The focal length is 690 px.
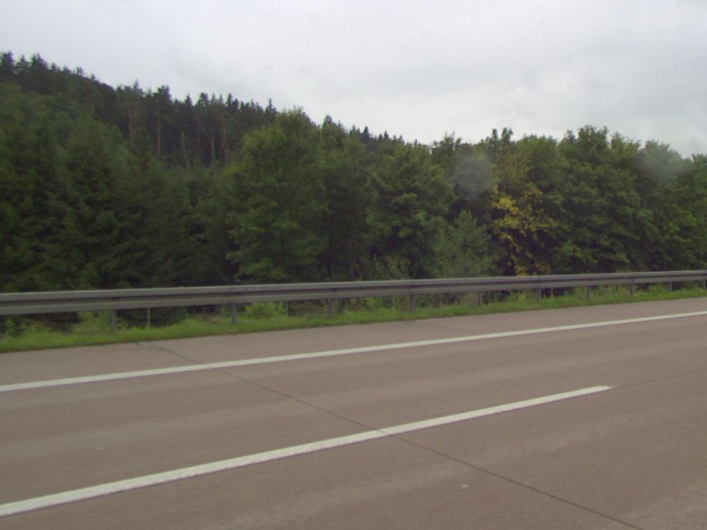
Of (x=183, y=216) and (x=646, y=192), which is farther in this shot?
(x=646, y=192)

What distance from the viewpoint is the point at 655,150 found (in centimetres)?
6566

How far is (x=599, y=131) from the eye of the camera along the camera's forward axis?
61.2m

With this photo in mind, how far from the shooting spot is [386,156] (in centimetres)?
4745

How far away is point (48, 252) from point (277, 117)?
49.2ft

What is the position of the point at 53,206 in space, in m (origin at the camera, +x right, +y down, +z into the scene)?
(-16.89, -3.25, 42.48)

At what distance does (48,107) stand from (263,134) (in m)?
12.2

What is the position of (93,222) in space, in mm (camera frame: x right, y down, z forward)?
(-14635, -2366, 42131)

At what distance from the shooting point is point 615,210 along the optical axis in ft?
215

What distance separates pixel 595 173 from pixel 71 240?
4052 centimetres

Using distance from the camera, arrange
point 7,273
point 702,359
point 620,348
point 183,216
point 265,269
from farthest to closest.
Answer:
point 183,216 > point 265,269 > point 7,273 > point 620,348 > point 702,359

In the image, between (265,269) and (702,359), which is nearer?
(702,359)

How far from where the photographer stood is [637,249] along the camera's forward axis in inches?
2414

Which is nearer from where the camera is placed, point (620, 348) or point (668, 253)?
point (620, 348)

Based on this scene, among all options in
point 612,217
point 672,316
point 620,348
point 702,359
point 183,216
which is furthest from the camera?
point 612,217

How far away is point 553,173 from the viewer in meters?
57.2

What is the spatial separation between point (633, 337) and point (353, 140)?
128ft

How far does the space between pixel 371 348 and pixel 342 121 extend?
4397 cm

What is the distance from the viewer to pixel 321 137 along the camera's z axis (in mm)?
51404

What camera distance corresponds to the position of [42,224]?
4237cm

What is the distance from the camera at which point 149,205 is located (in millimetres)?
44322

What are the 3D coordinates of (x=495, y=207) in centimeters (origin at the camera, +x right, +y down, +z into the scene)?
(1171, -456, 5552)

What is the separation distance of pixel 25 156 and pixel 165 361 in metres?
38.0
